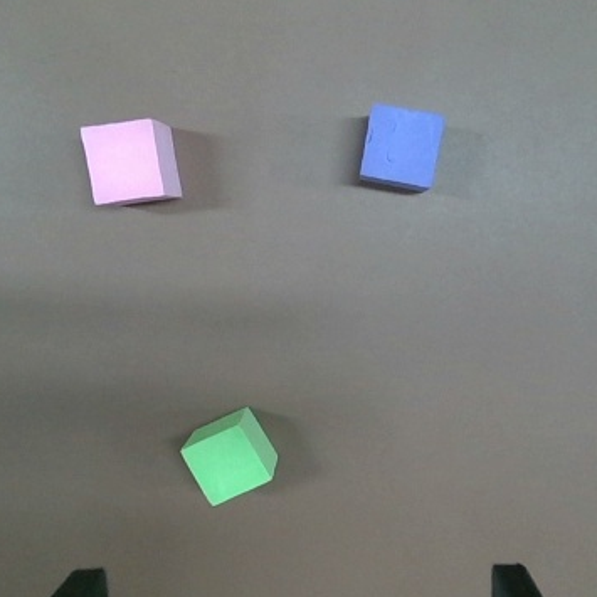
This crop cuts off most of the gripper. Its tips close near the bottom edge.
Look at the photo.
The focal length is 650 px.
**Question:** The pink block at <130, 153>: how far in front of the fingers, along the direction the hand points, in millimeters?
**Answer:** around 380 mm

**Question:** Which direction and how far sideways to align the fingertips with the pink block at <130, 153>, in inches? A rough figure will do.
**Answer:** 6 in left

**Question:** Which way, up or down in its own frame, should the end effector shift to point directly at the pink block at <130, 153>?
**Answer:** up

